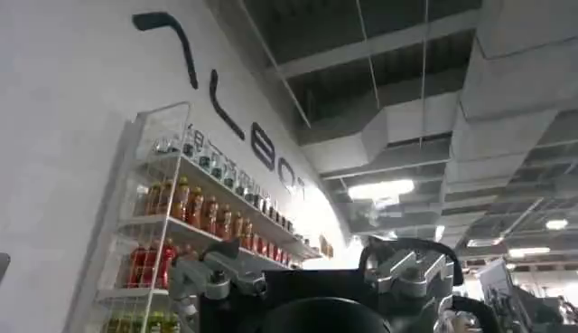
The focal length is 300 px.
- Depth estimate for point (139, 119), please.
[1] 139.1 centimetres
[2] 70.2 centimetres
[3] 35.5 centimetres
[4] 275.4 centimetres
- [1]
